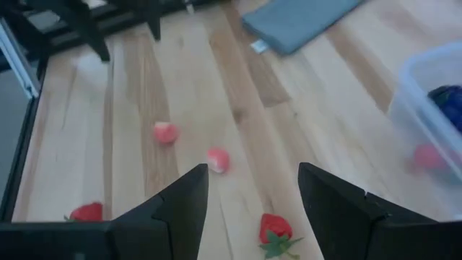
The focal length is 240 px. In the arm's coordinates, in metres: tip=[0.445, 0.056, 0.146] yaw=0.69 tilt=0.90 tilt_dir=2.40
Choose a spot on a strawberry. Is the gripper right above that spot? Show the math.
Strawberry: pixel (275, 230)
Going straight down, the gripper lands at: (268, 221)
Offset right in the picture: about 0.007 m
Offset up in the picture: about -0.009 m
Picture right, in the arm's axes = (cos(yaw), sin(yaw)) = (cos(0.69), sin(0.69)) = (0.771, 0.637)
Picture up, in the arm's axes = (-sin(yaw), cos(yaw)) = (-0.637, 0.771)
Move = offset right * picture right + offset up * picture up = 0.007 * (0.771, 0.637) + (-0.009) * (-0.637, 0.771) = (0.011, -0.002) m
Goal = tip + move = (0.445, 0.056) + (0.011, -0.002) = (0.456, 0.054) m
Length of the move = sqrt(0.011^2 + (-0.002)^2) = 0.011 m
Lined up (within 0.02 m)? 0.011 < 0.02, so yes
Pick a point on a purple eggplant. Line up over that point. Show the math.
Purple eggplant: pixel (446, 97)
Going straight down, the gripper lands at: (268, 221)
Offset right in the picture: about 0.187 m
Offset up in the picture: about 0.109 m
Picture right, in the arm's axes = (cos(yaw), sin(yaw)) = (cos(0.69), sin(0.69)) = (0.771, 0.637)
Picture up, in the arm's axes = (-sin(yaw), cos(yaw)) = (-0.637, 0.771)
Move = offset right * picture right + offset up * picture up = 0.187 * (0.771, 0.637) + 0.109 * (-0.637, 0.771) = (0.075, 0.203) m
Goal = tip + move = (0.445, 0.056) + (0.075, 0.203) = (0.520, 0.259) m
Length of the move = sqrt(0.075^2 + 0.203^2) = 0.216 m
Lined up before moving (within 0.02 m)? 0.216 >= 0.02, so no
